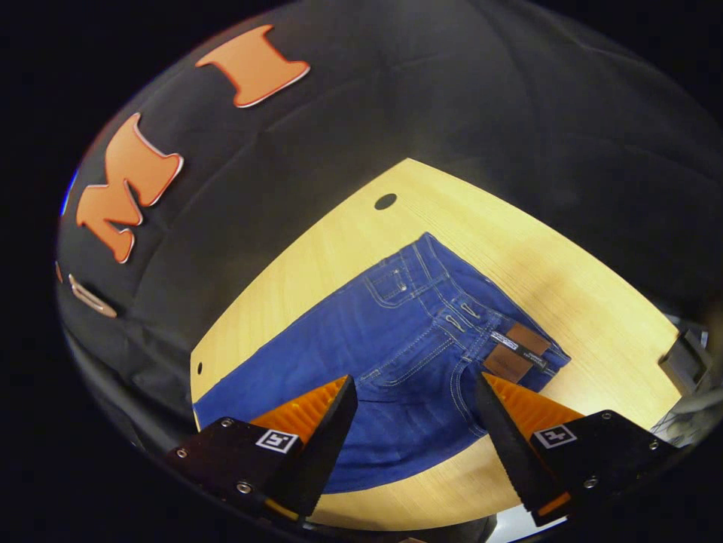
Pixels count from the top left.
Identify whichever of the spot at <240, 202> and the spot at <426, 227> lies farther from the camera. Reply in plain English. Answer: The spot at <240, 202> is more distant.
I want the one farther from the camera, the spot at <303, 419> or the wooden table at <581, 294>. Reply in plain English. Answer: That's the wooden table at <581, 294>.
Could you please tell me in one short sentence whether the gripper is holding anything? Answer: The gripper's fingers are open and nothing is held between them.
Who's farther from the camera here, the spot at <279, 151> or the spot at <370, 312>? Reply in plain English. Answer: That's the spot at <279, 151>.
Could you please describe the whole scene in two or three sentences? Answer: A pair of dark blue jeans lies on a light wood-coloured tabletop, with two black and orange gripper fingers in the foreground. Behind the table is a dark cloth backdrop with large orange letters on it, including an M and an I.
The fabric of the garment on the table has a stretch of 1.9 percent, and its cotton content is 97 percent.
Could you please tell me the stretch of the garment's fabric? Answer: The fabric's stretch is 1.9 percent.
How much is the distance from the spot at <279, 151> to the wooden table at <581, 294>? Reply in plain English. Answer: Straight line: 22.6in.
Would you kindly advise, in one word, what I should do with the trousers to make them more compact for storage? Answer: Fold
